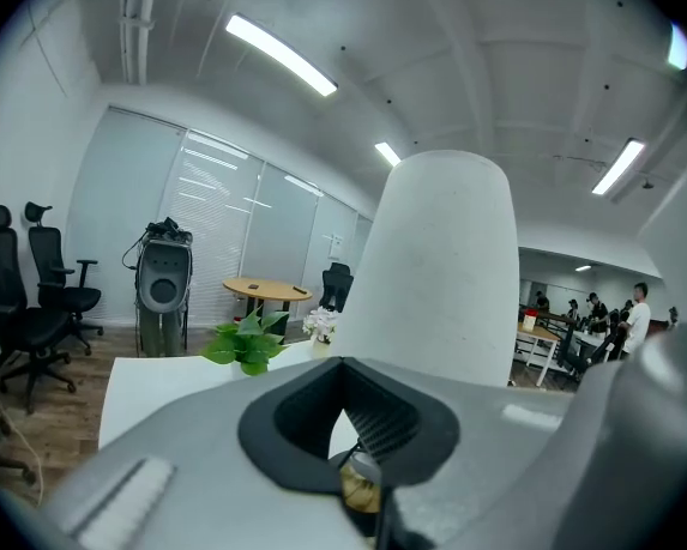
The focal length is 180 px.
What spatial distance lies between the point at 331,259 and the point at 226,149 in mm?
2395

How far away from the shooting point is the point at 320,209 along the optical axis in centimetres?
293.0

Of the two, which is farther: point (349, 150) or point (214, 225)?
point (349, 150)

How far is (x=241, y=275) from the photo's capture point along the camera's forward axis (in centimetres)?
216.4

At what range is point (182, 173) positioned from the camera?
1399 mm

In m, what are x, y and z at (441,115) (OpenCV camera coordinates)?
(1.485, -2.354, 1.954)

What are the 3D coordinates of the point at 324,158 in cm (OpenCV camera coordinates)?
(-32.0, -198.8, 274.2)

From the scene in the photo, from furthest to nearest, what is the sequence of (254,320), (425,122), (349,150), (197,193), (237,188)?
(349,150) > (425,122) > (237,188) > (197,193) > (254,320)

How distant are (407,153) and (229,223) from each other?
3179 millimetres

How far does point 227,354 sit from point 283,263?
93.77 inches

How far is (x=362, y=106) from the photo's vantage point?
6.432ft

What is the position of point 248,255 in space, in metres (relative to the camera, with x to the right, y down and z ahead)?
(-1.241, -0.246, 2.193)

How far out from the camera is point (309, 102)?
2041mm

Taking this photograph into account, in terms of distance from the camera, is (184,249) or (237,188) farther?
(237,188)

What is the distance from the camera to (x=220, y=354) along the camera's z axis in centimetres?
32.7

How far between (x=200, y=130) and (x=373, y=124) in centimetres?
238.9

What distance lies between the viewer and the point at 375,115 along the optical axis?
210.1 centimetres

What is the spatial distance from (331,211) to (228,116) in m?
2.14

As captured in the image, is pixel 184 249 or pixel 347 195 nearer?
pixel 184 249

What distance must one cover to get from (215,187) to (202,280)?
1.12 meters

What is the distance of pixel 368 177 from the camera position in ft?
12.01

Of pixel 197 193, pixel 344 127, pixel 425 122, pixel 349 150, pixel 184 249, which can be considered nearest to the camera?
pixel 184 249

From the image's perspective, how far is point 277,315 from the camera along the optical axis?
46.4cm
